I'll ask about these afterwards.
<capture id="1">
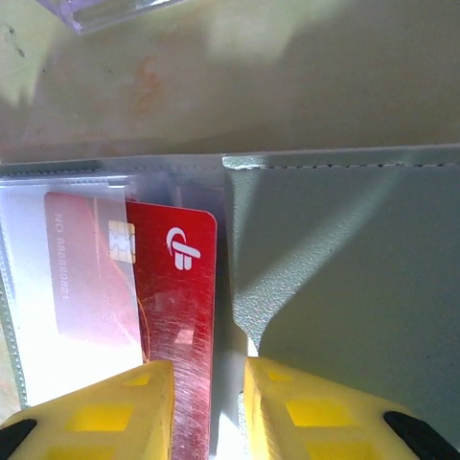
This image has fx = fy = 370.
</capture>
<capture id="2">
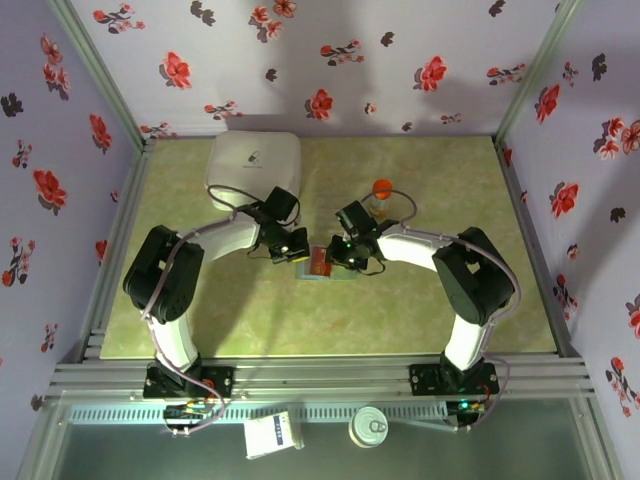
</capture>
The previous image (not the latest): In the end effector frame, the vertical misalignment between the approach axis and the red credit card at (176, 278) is 23 mm up.
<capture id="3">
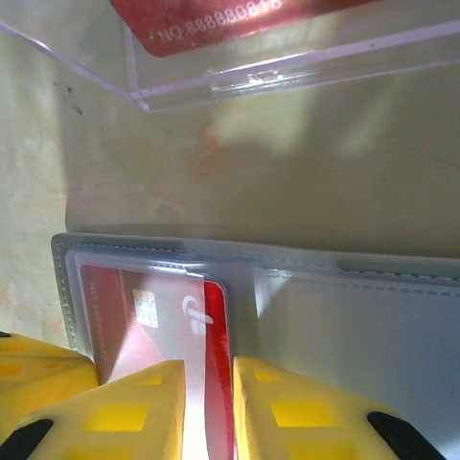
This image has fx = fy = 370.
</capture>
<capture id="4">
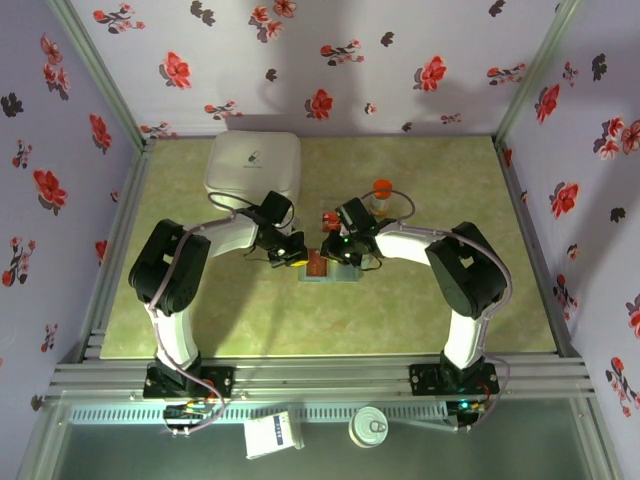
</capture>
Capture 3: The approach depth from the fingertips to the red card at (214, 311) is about 6 mm.
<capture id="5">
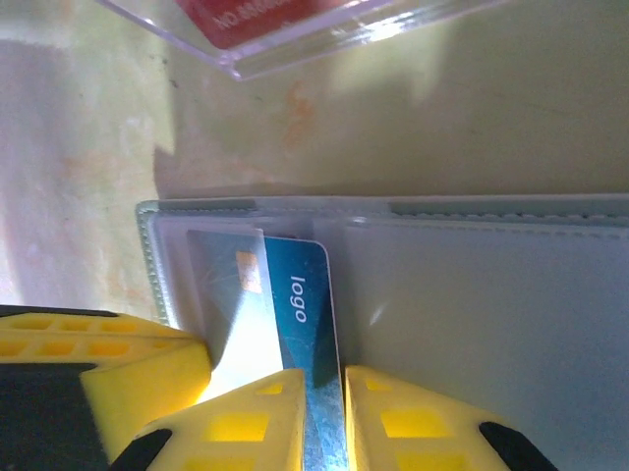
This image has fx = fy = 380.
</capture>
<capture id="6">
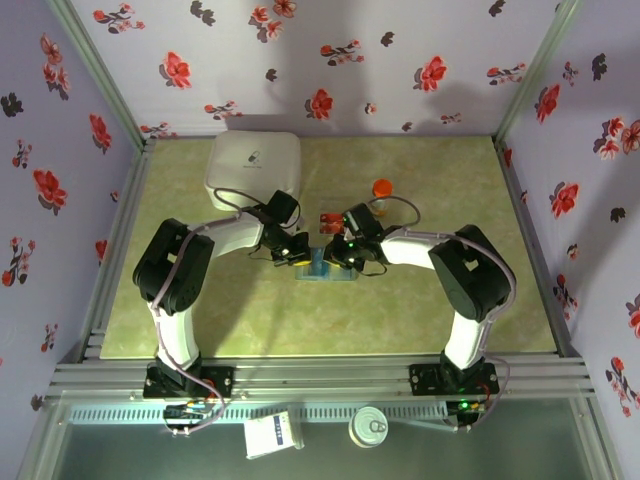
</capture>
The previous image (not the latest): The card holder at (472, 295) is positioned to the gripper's right.
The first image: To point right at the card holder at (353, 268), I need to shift 29 mm right and 33 mm up.
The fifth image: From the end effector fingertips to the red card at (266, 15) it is 83 mm.
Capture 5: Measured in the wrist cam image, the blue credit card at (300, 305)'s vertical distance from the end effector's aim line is 14 mm up.
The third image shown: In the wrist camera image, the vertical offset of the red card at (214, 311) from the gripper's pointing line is 15 mm up.
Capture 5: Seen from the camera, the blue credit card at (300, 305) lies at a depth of 99 mm.
